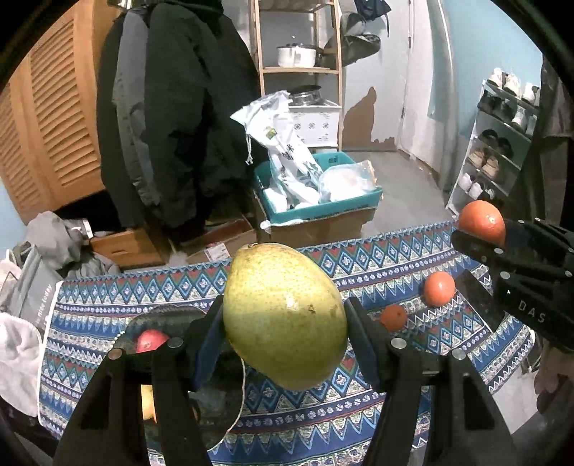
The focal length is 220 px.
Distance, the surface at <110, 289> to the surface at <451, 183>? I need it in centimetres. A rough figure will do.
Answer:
188 centimetres.
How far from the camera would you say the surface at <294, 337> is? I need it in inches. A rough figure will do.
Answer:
3 inches.
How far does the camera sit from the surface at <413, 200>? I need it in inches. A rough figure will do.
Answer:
48 inches.
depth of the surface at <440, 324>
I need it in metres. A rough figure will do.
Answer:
0.32 metres.
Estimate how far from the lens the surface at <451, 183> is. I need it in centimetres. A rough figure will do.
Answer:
123 centimetres.
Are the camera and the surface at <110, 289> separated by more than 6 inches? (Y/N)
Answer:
Y.
